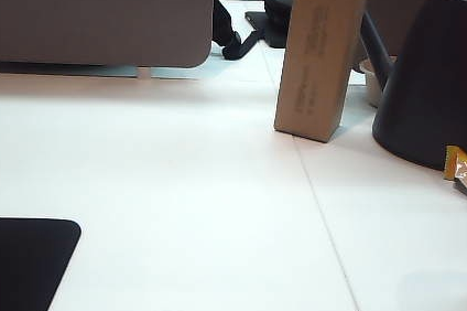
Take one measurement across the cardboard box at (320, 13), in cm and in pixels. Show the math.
Actual span ≈ 7.1 cm
Endpoints: (293, 9), (361, 19)
Span in the image = √((361 - 293)² + (19 - 9)²) = 69 px
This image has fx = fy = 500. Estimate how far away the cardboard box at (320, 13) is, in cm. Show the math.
Distance from the camera = focal length · actual span / span in the image = 500 · 7.1 / 69 = 51.4 cm
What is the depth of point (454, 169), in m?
0.504
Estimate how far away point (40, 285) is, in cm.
34.7
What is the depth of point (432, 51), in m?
0.514
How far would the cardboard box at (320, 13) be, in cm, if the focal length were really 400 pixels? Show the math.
Distance from the camera = focal length · actual span / span in the image = 400 · 7.1 / 69 = 41.2 cm
